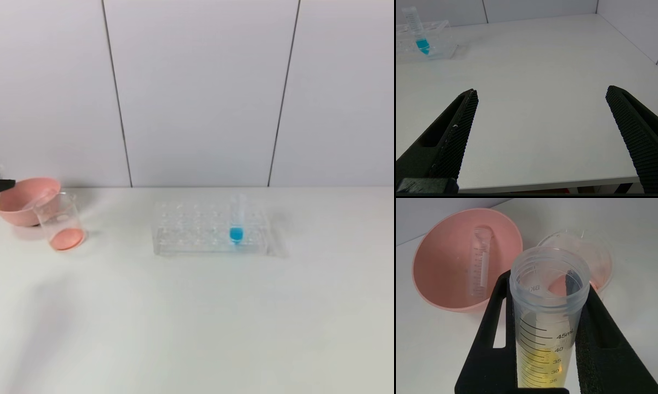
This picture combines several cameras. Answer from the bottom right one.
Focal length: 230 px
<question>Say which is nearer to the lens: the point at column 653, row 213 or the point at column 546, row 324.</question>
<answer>point at column 546, row 324</answer>
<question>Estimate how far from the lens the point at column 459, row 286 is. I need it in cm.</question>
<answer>34.2</answer>
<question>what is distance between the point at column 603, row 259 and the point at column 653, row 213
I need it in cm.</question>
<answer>10.8</answer>
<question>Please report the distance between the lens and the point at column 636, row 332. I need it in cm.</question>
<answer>28.9</answer>
